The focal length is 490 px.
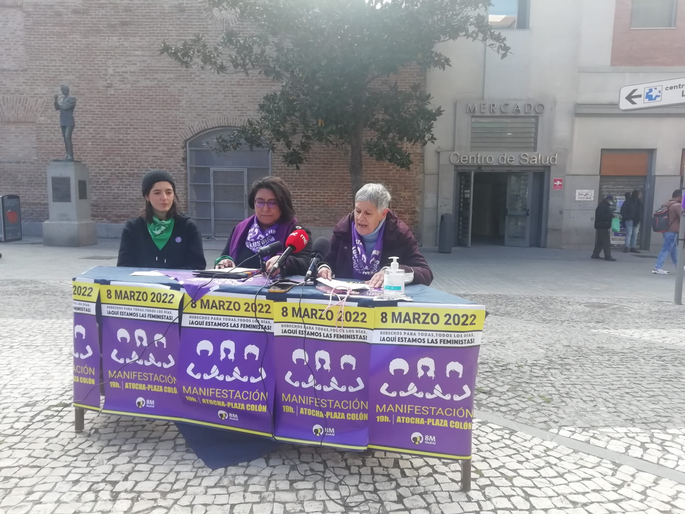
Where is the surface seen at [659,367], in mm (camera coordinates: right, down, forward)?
(3303, 1149, 5070)

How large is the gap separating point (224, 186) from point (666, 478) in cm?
1535

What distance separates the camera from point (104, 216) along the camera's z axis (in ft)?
55.2

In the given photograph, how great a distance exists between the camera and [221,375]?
3139 millimetres

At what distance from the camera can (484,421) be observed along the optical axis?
3789mm

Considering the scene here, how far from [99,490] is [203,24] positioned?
620 inches

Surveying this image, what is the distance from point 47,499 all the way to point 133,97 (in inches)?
620

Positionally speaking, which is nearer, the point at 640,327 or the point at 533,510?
the point at 533,510

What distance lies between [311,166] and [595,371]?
40.0ft

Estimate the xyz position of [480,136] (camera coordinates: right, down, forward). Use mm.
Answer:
(4473, -3898, 15773)

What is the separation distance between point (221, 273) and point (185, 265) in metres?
0.84

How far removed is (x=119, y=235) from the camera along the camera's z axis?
16.5 meters

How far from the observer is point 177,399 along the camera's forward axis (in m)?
3.26

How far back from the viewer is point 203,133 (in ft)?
53.0

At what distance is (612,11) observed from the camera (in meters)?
15.1

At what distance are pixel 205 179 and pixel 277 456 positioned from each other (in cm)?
1459

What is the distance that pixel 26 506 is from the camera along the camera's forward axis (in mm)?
2650

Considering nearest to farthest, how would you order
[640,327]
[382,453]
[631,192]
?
[382,453], [640,327], [631,192]

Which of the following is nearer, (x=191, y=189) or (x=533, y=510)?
(x=533, y=510)

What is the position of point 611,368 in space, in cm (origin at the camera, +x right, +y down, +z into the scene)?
(277, 115, 501)

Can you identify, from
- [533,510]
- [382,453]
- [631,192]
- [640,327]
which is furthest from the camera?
[631,192]

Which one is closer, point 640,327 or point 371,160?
point 640,327

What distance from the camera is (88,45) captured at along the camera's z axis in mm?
15852
